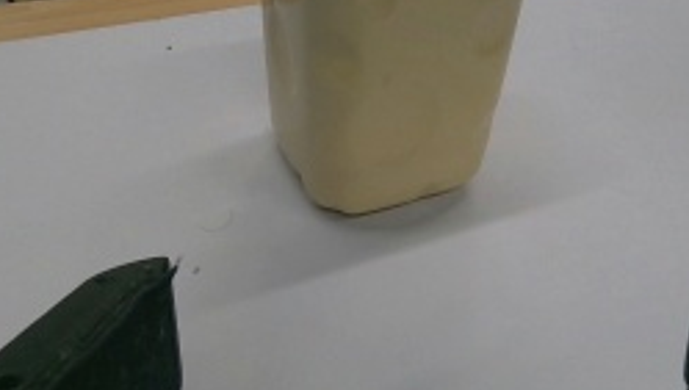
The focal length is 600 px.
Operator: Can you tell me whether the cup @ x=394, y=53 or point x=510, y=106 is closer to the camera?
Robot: The cup @ x=394, y=53 sits closer.
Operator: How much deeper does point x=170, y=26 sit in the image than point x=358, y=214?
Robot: Around 119 millimetres, I think.
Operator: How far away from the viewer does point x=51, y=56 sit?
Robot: Estimated at 350 millimetres.
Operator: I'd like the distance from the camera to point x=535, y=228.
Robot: 258 millimetres.
